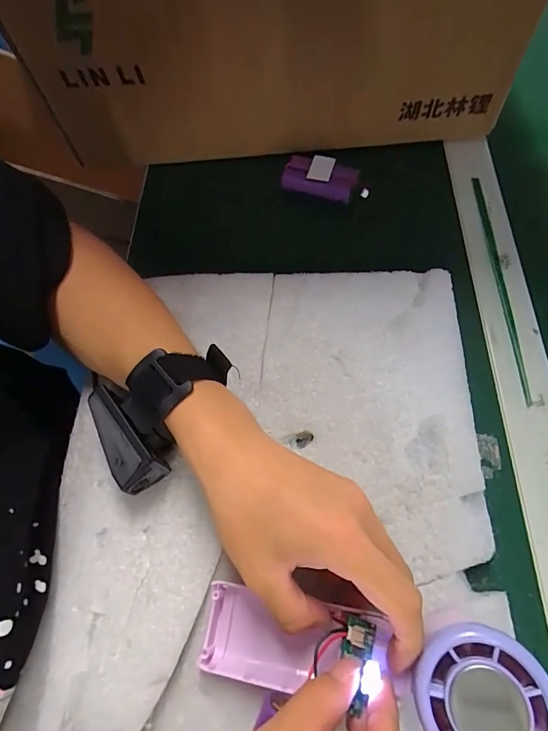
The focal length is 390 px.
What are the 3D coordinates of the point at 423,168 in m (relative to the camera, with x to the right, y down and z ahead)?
(0.150, -0.197, 0.392)

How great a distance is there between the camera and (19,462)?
0.23 m

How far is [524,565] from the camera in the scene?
237 millimetres

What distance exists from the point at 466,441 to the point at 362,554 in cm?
12.8

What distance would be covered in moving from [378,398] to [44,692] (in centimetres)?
26.0

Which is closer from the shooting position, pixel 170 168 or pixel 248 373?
pixel 248 373

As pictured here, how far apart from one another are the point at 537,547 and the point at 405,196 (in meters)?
0.33

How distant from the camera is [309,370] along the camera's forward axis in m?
0.29

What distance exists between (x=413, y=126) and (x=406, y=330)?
0.22 m

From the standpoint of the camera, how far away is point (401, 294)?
1.013ft

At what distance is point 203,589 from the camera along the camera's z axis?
0.23m

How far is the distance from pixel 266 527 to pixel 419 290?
0.719 feet

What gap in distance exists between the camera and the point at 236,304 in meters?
0.32

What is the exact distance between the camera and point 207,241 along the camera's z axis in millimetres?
460

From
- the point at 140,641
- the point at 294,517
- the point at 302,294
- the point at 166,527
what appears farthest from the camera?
the point at 302,294

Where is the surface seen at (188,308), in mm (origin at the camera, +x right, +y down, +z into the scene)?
(-69, -46, 315)

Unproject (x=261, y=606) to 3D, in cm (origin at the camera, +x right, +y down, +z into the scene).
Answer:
(-0.7, 14.1, 22.7)

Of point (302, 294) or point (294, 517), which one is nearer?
point (294, 517)

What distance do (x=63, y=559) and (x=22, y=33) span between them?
0.38 m

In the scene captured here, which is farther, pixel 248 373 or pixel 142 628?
pixel 248 373

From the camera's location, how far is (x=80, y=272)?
27.2cm

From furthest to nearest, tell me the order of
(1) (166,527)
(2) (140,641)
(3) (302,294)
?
(3) (302,294)
(1) (166,527)
(2) (140,641)

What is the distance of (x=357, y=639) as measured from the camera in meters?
0.19
